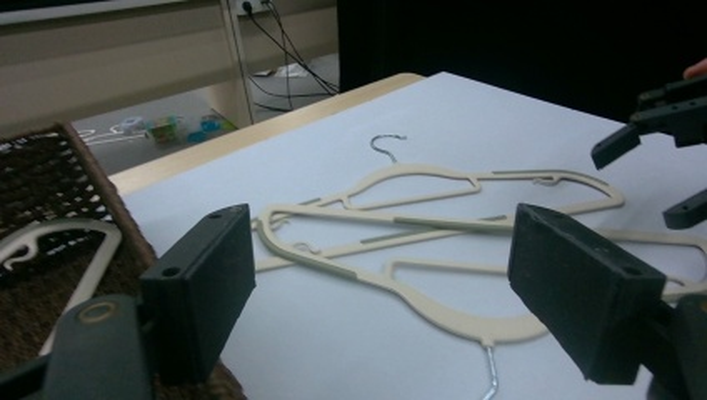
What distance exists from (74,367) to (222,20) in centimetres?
168.4

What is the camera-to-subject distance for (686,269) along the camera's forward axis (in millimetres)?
311

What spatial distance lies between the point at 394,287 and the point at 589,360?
0.233m

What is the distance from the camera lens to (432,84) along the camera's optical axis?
655 mm

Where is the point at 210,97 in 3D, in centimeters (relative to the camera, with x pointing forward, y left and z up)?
(202.7, 80.3, 57.7)

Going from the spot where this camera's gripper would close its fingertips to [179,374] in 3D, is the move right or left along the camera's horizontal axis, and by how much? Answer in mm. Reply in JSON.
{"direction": "left", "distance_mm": 43}

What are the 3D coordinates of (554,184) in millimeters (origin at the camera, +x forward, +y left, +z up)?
(410, -228, 18)

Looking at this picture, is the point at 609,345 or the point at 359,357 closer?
the point at 609,345

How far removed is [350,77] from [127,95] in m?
0.891

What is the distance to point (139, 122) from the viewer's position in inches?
77.51

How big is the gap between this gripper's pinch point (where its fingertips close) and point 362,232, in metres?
0.245

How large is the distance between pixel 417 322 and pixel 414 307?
0.012m

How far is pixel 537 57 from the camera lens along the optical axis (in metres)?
1.009

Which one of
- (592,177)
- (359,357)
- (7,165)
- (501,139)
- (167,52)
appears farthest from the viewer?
(167,52)

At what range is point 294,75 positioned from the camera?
7.303ft

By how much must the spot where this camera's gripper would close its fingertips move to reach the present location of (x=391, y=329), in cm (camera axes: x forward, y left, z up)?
(15.9, -1.8, -9.0)

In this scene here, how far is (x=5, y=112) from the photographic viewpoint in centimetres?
122.4

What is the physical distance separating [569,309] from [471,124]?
0.491 m

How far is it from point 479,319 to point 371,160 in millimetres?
243

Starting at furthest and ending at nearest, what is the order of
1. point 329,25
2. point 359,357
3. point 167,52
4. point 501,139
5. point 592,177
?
point 329,25 > point 167,52 > point 501,139 > point 592,177 > point 359,357

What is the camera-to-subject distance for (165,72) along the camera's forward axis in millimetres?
1445

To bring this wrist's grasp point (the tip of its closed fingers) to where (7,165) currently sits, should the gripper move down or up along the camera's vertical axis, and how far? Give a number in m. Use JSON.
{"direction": "up", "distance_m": 0.034}

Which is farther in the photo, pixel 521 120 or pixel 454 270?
pixel 521 120

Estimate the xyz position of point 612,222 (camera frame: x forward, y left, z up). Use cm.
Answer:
(35.9, -25.9, -2.2)

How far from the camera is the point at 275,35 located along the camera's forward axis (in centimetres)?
163.1

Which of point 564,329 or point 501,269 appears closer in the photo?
point 564,329

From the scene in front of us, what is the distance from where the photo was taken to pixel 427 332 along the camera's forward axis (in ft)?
0.885
